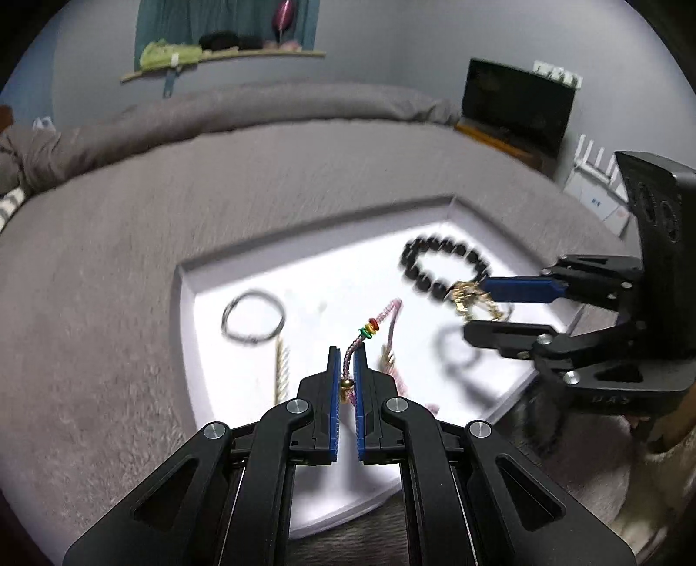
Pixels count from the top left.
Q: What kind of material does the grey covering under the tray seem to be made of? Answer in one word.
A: Fabric
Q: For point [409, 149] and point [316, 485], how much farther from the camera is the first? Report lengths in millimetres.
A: 412
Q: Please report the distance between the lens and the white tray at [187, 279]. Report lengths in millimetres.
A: 181
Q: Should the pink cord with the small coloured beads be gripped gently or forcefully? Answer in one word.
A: Gently
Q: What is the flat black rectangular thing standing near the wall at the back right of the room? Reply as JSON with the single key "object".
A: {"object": "television or monitor screen"}
